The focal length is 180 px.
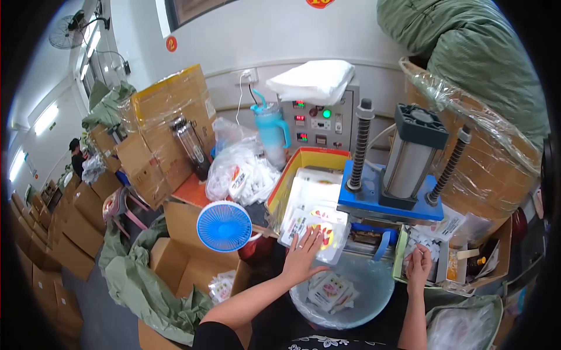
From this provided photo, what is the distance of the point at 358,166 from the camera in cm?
29.7

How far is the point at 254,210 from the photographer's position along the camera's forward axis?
2.060 feet

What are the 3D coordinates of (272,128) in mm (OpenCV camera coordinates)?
(-41, -187, 657)

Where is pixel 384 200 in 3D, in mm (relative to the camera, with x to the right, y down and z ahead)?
(187, 42, 291)

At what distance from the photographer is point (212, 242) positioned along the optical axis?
488mm

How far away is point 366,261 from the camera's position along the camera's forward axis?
1.771 feet

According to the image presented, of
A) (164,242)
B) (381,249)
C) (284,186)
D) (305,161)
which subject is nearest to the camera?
(381,249)

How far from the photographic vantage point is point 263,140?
28.17 inches

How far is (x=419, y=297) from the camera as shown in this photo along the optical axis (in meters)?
0.263

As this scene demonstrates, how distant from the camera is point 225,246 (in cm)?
50.4

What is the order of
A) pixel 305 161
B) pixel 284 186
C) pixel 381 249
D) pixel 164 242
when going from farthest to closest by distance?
pixel 164 242, pixel 305 161, pixel 284 186, pixel 381 249

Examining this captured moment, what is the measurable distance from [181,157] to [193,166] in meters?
0.075

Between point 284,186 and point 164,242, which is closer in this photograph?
point 284,186

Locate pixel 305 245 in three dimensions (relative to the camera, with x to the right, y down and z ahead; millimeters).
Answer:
(63, 189, 472)

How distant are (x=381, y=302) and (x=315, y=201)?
43.8 cm

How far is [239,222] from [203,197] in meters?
0.310

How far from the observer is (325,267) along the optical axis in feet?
1.477

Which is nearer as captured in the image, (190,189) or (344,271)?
(344,271)

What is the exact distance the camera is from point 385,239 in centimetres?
41.3

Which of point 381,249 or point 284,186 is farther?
point 284,186

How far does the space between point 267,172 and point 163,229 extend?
3.559ft

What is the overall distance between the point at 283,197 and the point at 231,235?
0.707ft

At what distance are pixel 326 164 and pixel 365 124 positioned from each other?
1.495 ft
